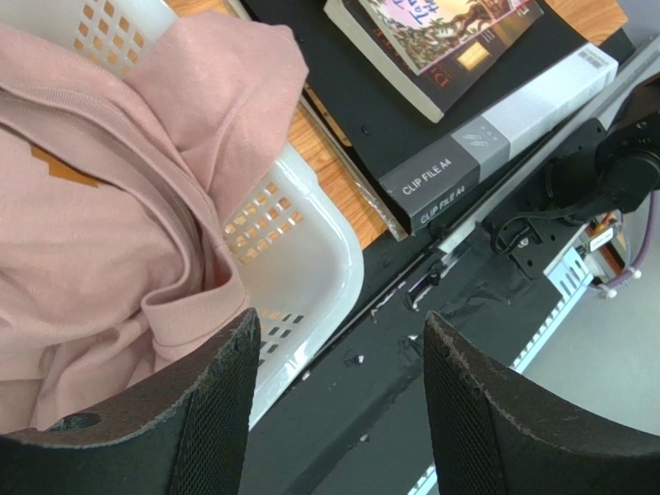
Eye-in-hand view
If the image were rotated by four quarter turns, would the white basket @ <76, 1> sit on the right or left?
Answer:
left
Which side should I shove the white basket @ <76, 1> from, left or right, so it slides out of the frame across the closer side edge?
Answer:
right
